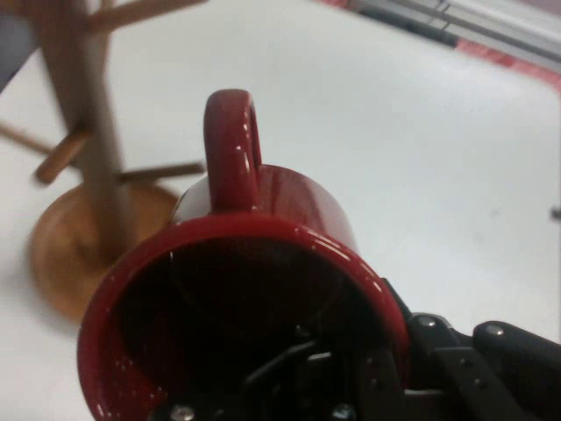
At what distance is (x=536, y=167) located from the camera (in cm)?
62.9

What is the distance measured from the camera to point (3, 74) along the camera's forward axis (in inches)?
30.59

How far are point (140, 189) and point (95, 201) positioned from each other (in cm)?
13.3

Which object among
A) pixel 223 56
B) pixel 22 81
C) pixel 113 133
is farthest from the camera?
pixel 223 56

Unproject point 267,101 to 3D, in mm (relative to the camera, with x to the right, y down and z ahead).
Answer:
(-15, -125, 608)

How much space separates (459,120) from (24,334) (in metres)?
0.518

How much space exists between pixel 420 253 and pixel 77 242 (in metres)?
0.327

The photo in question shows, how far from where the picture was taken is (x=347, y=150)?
0.593 m

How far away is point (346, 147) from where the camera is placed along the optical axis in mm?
594

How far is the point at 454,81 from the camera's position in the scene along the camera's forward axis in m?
0.682

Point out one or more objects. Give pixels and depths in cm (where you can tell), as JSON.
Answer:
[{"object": "mug tree", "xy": [79, 166], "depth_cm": 32.3}, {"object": "red mug", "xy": [263, 290]}]

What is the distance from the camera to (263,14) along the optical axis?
0.683 m

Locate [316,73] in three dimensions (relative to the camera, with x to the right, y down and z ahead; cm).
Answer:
(4.2, -16.6, 64.6)

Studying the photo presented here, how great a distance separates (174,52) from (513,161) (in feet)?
1.364

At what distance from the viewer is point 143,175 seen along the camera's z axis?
0.334 m

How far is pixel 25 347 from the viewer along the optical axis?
16.84 inches

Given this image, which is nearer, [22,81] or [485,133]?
[22,81]

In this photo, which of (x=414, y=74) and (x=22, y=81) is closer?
(x=22, y=81)
